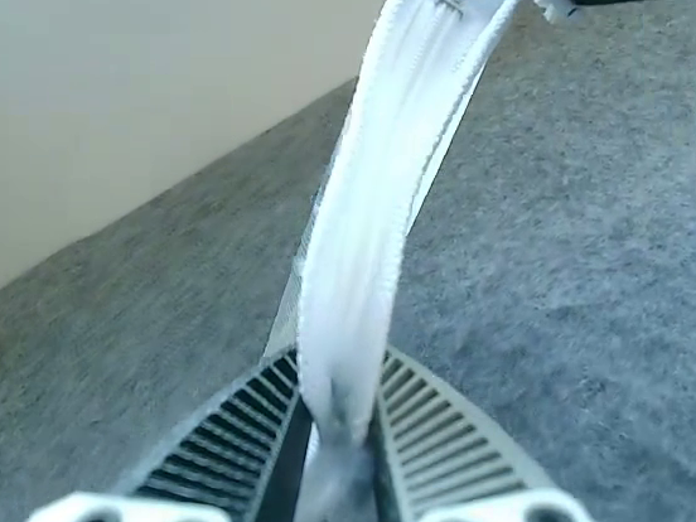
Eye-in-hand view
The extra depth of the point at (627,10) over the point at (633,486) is 22 centimetres.
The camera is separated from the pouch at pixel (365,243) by 12 centimetres.
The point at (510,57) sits 44 centimetres from the camera.
